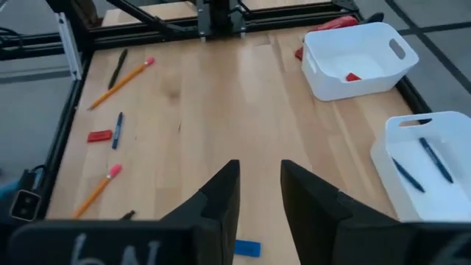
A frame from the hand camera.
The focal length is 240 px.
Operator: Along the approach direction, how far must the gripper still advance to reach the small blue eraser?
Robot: 18.1 centimetres
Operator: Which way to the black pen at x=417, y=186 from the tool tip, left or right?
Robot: right
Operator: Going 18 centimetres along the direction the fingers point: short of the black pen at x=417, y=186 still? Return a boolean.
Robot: true
